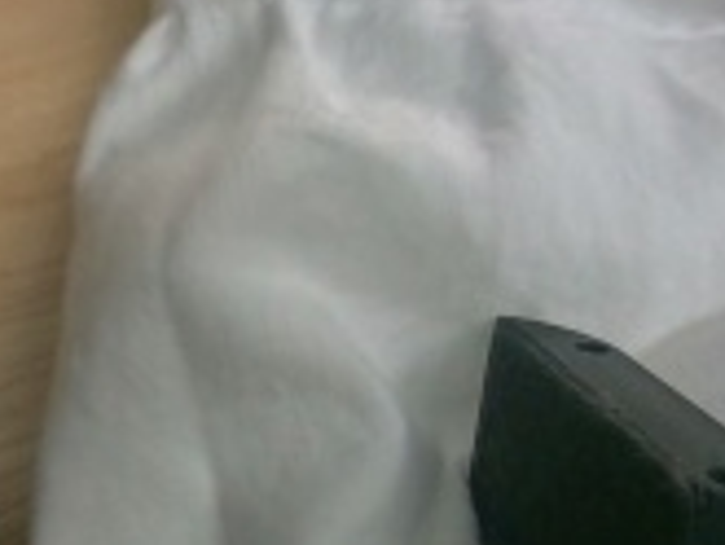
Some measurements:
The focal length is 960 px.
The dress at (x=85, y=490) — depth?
9.2cm
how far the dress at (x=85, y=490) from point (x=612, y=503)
4.8cm
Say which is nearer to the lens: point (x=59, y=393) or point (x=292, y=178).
point (x=59, y=393)
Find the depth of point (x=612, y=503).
8.5cm
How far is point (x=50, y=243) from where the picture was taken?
12.7cm
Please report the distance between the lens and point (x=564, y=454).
9.2cm
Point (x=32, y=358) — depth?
10.9cm
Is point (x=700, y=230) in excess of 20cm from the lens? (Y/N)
N
